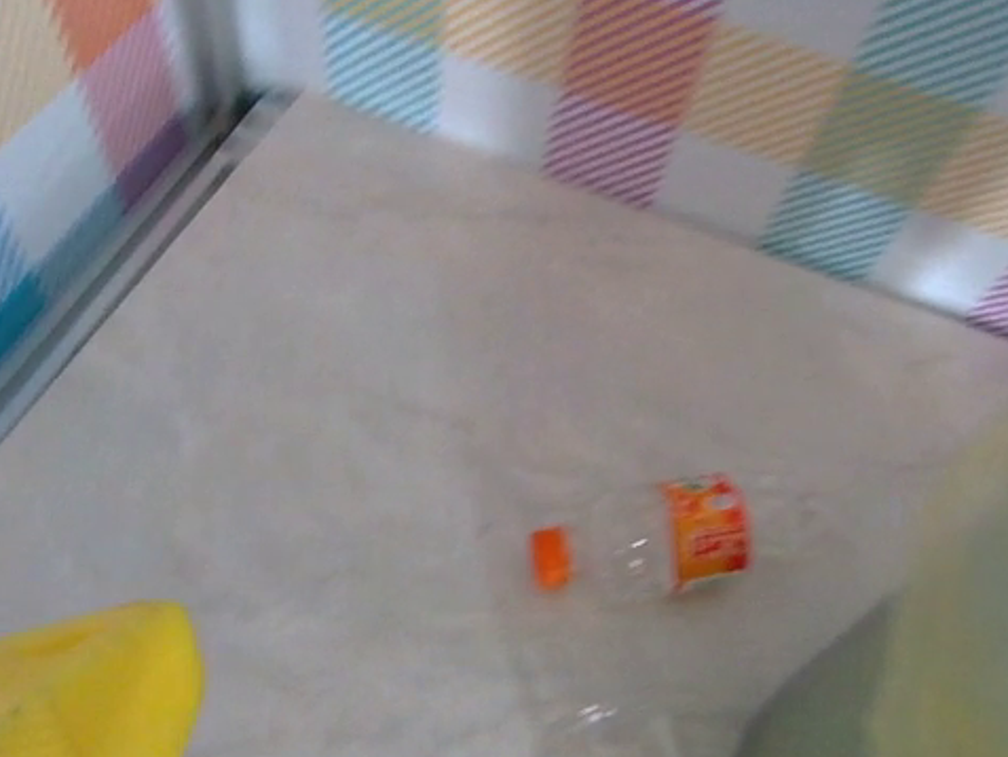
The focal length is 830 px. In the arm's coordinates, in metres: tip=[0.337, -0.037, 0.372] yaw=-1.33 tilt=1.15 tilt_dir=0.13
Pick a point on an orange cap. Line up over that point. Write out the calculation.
Orange cap: at (550, 555)
Spot straight below the gripper: below the image
Error right in the image ≈ 0.046 m
Error up in the image ≈ 0.153 m
Image right, in the arm's axes = (cos(yaw), sin(yaw)) = (cos(-1.33), sin(-1.33)) = (0.238, -0.971)
Image up, in the arm's axes = (-sin(yaw), cos(yaw)) = (0.971, 0.238)
Move = error right × image right + error up × image up = 0.046 × (0.238, -0.971) + 0.153 × (0.971, 0.238) = (0.160, -0.008) m
Target = tip + move = (0.337, -0.037) + (0.160, -0.008) = (0.497, -0.045) m
Distance to move = √(0.160² + (-0.008)²) = 0.160 m
Lined up before the move (within 0.02 m)? 0.160 ≥ 0.02, so no
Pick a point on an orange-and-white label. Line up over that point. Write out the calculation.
Orange-and-white label: at (711, 523)
Spot straight below the gripper: below the image
Error right in the image ≈ 0.125 m
Error up in the image ≈ 0.164 m
Image right, in the arm's axes = (cos(yaw), sin(yaw)) = (cos(-1.33), sin(-1.33)) = (0.238, -0.971)
Image up, in the arm's axes = (-sin(yaw), cos(yaw)) = (0.971, 0.238)
Move = error right × image right + error up × image up = 0.125 × (0.238, -0.971) + 0.164 × (0.971, 0.238) = (0.189, -0.082) m
Target = tip + move = (0.337, -0.037) + (0.189, -0.082) = (0.526, -0.119) m
Distance to move = √(0.189² + (-0.082)²) = 0.206 m
Lined up before the move (within 0.02 m)? 0.206 ≥ 0.02, so no
